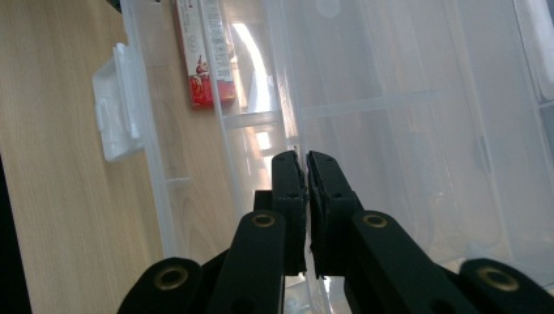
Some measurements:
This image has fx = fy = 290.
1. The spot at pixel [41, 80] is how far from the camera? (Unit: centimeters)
24.8 cm
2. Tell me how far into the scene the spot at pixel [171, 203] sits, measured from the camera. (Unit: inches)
10.4 in
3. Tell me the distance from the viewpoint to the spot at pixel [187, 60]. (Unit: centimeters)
26.4 cm
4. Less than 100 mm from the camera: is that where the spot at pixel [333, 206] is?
yes
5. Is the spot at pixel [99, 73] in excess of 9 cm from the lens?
yes
